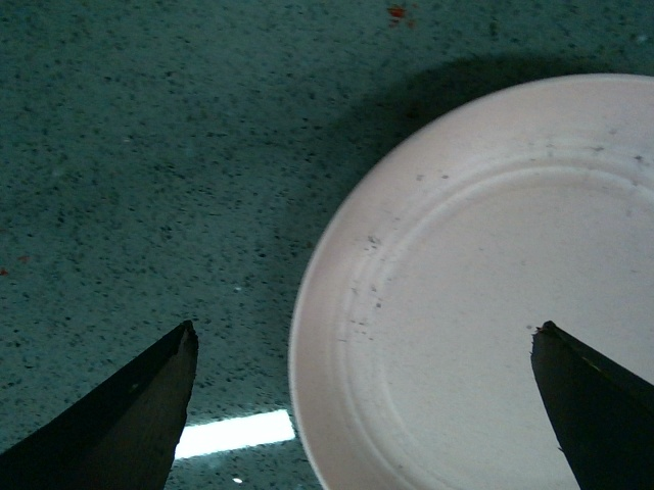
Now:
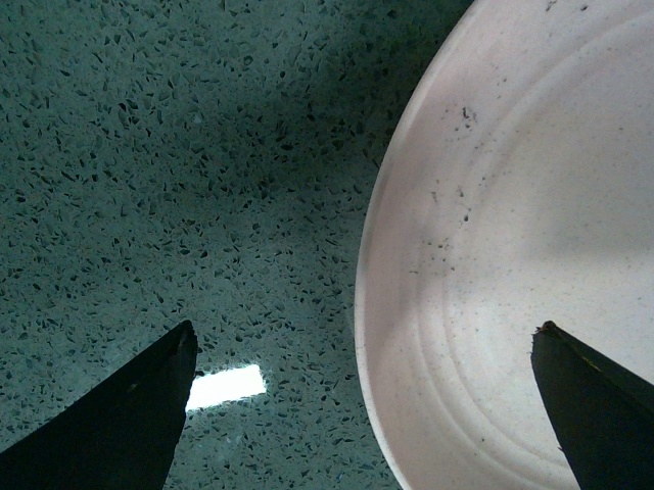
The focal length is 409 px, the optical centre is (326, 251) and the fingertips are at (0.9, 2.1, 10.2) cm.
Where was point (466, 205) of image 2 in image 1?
[377, 296]
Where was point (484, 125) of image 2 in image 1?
[386, 246]
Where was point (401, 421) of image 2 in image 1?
[331, 444]
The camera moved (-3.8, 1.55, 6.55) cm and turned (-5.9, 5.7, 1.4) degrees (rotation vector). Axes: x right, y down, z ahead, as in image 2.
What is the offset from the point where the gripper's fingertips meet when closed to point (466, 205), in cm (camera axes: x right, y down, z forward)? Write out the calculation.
In image 1: (377, 296)
Lens distortion: small
Corrected for the turn = (377, 296) rotated by (5.9, -5.7, -1.4) degrees = (336, 253)
Disparity in x = 336 - 466 = -130 px
Pixels from centre = 336 - 326 = 10 px
Depth = (focal length * move right - pixels from centre * move ahead) / disparity = (409 * (-3.8) - 10 * 6.55) / (-130) = (-1554.2 - 65.5) / (-130) = -1619.7 / (-130) = 12.5 cm
Right of the camera = (x - centre x) * depth / focal length = (466 - 326) * 12.5 / 409 = 4.3 cm
Down from the camera = (y - centre y) * depth / focal length = (205 - 251) * 12.5 / 409 = -1.4 cm
Offset = (right, down, depth) - fingertips = (4.3, -1.4, 12.5) - (0.9, 2.1, 10.2) = (3.4, -3.5, 2.3) cm
Between the fingers? no
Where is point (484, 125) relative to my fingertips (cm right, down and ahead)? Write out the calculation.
In image 1: (386, 246)
Lens distortion: small
Corrected for the turn = (386, 246) rotated by (5.9, -5.7, -1.4) degrees = (344, 203)
Disparity in x = 344 - 484 = -140 px
Pixels from centre = 344 - 326 = 18 px
Depth = (focal length * move right - pixels from centre * move ahead) / disparity = (409 * (-3.8) - 18 * 6.55) / (-140) = (-1554.2 - 117.9) / (-140) = -1672.1 / (-140) = 11.9 cm
Right of the camera = (x - centre x) * depth / focal length = (484 - 326) * 11.9 / 409 = 4.6 cm
Down from the camera = (y - centre y) * depth / focal length = (125 - 251) * 11.9 / 409 = -3.7 cm
Offset = (right, down, depth) - fingertips = (4.6, -3.7, 11.9) - (0.9, 2.1, 10.2) = (3.7, -5.8, 1.7) cm
Between the fingers? no
